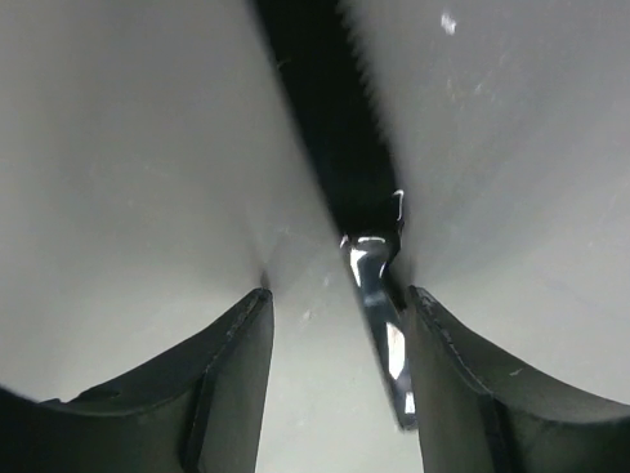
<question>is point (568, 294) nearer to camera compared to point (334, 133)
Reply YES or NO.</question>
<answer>NO</answer>
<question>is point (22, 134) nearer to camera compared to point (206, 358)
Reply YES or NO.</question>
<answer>NO</answer>
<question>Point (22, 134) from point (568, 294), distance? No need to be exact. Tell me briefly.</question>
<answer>Roughly 0.16 m.</answer>
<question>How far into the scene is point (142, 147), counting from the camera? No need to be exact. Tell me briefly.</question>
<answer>0.12 m.</answer>
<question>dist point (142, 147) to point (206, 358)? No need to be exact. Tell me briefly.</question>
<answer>Around 0.05 m, point to point.</answer>
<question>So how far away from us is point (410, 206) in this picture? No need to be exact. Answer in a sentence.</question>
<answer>Its depth is about 0.13 m.</answer>
